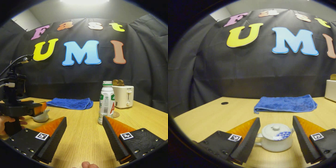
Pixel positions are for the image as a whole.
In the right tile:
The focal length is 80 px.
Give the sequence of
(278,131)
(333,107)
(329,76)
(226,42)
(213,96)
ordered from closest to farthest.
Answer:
(278,131) → (333,107) → (329,76) → (226,42) → (213,96)

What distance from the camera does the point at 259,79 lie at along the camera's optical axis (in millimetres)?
544

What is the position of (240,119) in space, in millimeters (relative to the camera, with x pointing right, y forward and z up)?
(-64, 307, -179)

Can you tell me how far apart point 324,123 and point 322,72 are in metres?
0.479

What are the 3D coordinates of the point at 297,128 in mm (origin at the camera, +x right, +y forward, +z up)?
(65, 81, -80)

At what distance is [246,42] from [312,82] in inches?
25.86

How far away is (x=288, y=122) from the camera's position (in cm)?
23.4

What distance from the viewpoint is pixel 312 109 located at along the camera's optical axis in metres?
0.267

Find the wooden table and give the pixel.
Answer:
(206,116)

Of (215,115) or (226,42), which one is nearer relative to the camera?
(215,115)

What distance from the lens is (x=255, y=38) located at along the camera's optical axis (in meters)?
0.525

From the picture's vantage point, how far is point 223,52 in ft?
2.031

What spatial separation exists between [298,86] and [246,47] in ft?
1.792

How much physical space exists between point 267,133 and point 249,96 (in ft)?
1.604

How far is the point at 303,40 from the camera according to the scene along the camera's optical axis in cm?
40.2

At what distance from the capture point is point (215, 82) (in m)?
0.683

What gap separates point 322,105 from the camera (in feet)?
0.916

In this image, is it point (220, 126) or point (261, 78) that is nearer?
point (220, 126)
